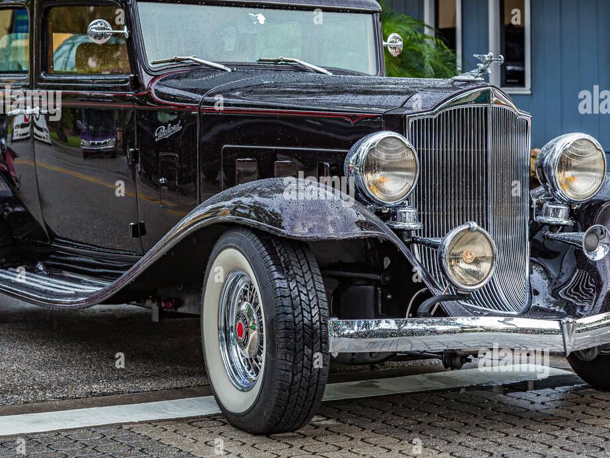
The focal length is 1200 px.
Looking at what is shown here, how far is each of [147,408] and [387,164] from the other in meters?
1.54

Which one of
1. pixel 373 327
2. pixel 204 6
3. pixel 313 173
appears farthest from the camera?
pixel 204 6

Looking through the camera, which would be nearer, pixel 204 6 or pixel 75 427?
pixel 75 427

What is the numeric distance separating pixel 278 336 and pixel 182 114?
1.75 metres

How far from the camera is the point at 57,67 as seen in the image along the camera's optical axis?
269 inches

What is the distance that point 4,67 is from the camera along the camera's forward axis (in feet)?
23.9

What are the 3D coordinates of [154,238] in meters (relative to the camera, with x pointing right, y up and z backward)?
(-0.77, -0.05, -6.17)

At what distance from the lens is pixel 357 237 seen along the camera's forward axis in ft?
15.5

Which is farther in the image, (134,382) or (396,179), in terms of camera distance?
(134,382)

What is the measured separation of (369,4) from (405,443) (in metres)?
3.25

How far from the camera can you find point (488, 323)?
453 centimetres

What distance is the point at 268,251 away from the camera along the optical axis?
4639 millimetres

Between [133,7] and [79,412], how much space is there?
220 centimetres

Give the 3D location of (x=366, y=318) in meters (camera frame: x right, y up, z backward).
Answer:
(0.25, -0.36, -4.86)

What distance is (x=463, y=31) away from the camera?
15248 millimetres

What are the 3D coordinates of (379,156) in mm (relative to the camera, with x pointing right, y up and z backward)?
(300, 291, -4796)

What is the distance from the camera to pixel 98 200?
6.53 meters

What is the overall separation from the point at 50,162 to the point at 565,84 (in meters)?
8.56

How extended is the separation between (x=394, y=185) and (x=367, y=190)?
12 cm

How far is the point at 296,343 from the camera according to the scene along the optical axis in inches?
175

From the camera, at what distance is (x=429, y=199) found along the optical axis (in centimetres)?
506

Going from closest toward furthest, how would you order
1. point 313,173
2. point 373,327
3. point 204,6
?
point 373,327, point 313,173, point 204,6
